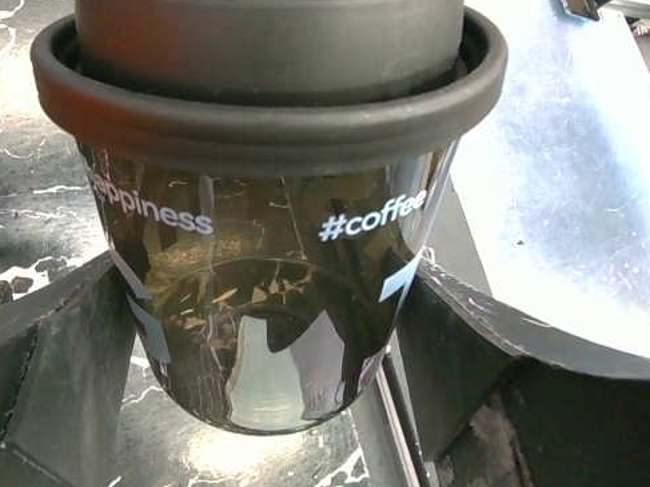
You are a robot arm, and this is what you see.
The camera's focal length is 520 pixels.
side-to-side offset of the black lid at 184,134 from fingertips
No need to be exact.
1 cm left
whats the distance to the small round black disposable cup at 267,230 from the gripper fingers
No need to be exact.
6 cm
